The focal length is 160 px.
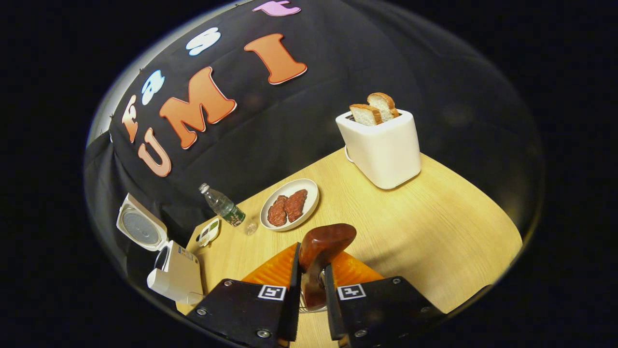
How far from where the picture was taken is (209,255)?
425 millimetres

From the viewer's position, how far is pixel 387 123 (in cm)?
23.2

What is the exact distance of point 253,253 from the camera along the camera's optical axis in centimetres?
35.3

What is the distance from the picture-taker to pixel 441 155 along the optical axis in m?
0.611

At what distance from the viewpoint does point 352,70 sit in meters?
0.484

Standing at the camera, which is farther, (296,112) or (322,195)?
(296,112)

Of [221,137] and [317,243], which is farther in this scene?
[221,137]

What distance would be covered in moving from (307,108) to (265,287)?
64.2cm

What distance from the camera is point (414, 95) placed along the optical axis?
20.20 inches

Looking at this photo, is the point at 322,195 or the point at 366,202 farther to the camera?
the point at 322,195

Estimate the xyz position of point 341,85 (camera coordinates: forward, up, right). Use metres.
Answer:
(0.527, 0.432, 0.132)

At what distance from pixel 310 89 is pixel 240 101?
290mm

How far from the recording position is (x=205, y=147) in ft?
1.906

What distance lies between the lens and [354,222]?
0.297m

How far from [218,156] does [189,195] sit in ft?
1.315

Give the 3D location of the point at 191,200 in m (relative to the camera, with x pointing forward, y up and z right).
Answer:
(0.745, -0.165, -0.741)

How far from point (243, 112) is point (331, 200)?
51.9 centimetres

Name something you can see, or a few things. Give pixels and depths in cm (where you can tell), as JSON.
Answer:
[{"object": "table", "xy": [434, 217], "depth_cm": 20.0}, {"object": "cooker", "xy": [174, 273]}, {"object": "plate", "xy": [310, 193], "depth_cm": 44.0}, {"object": "toaster", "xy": [383, 145], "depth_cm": 24.7}, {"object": "spoon", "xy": [316, 263], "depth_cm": 9.6}, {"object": "small bottle", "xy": [223, 206], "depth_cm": 37.8}]
